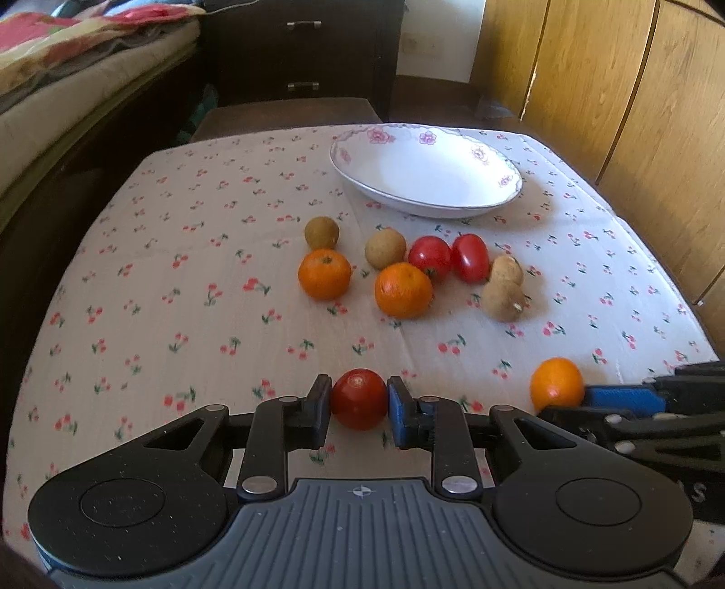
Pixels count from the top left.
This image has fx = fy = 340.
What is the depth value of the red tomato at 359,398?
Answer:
13.6 cm.
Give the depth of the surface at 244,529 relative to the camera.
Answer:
4.7 cm.
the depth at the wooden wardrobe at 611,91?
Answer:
54.3 cm.
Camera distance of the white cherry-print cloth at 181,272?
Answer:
21.8 cm.
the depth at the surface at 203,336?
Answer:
18.6 cm.
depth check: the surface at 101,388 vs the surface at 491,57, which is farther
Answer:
The surface at 491,57.
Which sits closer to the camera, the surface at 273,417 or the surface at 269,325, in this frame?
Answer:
The surface at 273,417.
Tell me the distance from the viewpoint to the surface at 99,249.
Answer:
22.5 cm.
